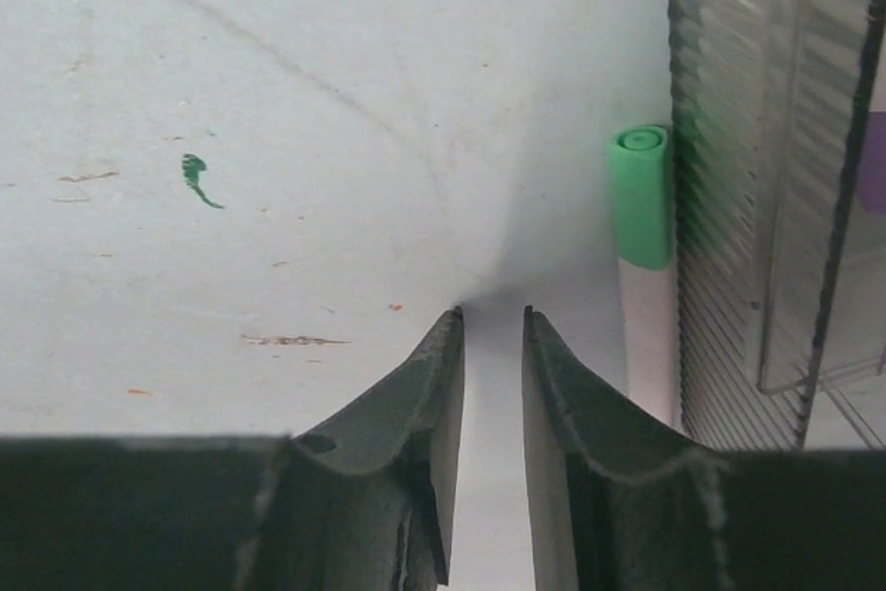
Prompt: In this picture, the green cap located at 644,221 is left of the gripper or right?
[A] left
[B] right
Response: [B]

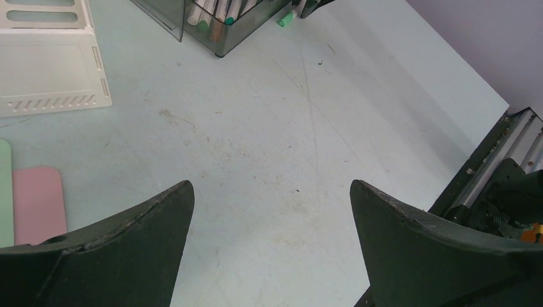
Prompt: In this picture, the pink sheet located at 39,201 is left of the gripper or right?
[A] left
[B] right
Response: [A]

